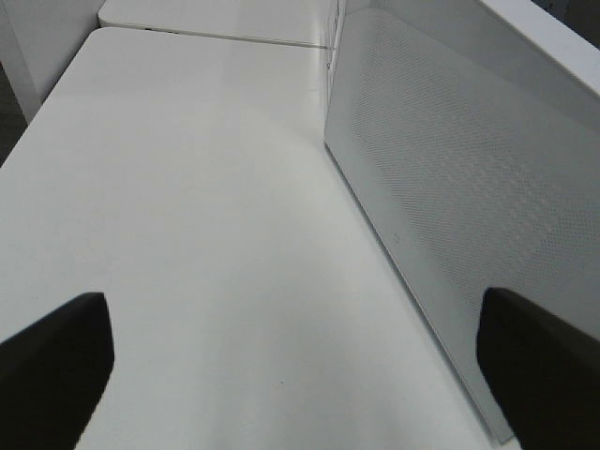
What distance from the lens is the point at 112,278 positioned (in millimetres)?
424

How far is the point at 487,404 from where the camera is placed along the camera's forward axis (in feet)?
1.180

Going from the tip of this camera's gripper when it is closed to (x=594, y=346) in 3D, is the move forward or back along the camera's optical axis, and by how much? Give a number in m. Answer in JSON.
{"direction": "back", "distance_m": 0.032}

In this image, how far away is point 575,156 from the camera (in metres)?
0.237

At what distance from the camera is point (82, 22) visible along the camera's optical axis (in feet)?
2.361

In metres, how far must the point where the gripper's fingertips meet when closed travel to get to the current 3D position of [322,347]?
0.287

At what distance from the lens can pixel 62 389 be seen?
3.81 inches

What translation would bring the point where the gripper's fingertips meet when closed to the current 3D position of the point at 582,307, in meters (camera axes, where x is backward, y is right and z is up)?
(-0.131, 0.153, -0.024)

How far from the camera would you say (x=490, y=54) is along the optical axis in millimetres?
278

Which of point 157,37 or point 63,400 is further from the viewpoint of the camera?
point 157,37

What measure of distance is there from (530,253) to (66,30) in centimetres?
67.5

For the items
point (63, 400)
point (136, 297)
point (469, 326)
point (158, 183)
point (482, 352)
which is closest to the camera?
point (63, 400)

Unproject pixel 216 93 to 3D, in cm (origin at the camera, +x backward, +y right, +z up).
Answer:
(-63.3, -11.2, 15.2)

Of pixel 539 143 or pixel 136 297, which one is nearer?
pixel 539 143

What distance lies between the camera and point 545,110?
0.818 ft

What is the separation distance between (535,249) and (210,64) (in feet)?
1.768

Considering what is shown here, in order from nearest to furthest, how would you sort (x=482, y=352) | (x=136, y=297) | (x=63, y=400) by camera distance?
(x=63, y=400)
(x=482, y=352)
(x=136, y=297)

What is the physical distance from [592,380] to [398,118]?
328 mm

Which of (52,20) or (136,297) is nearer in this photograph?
(136,297)

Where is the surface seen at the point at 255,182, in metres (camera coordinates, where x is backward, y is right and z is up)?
(-0.521, -0.048, 0.025)

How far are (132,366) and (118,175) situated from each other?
0.737 ft

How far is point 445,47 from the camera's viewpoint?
12.44 inches

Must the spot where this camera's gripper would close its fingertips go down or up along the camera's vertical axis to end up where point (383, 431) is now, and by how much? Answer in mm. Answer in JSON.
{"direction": "down", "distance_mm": 139}

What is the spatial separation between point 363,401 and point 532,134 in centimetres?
23.3

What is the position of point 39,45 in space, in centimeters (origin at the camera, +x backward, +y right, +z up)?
(-60.6, -33.5, 20.6)

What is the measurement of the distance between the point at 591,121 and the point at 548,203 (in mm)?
53

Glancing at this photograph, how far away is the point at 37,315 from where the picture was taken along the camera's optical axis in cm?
39.5
